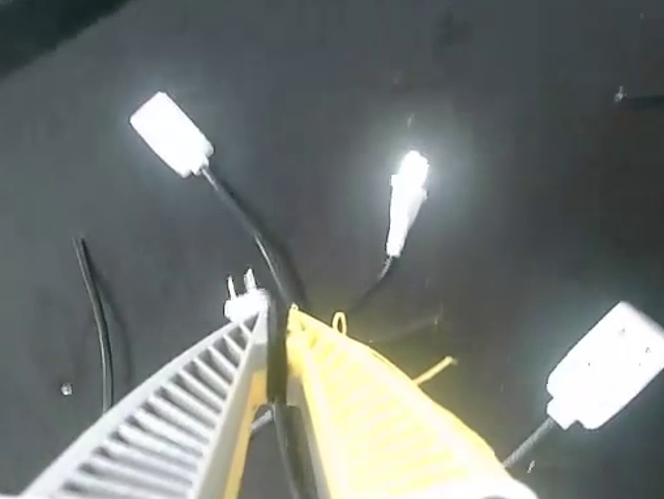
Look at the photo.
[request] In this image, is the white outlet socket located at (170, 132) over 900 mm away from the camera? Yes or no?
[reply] No.
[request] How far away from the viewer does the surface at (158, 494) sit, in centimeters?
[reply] I'd say 7.8 cm.
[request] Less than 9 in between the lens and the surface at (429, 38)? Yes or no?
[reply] No.
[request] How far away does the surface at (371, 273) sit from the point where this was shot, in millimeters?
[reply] Maybe 325 mm.
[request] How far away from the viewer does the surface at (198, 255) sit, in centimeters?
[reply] Looks like 36.2 cm.
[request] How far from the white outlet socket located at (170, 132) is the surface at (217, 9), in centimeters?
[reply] Straight line: 9.9 cm.
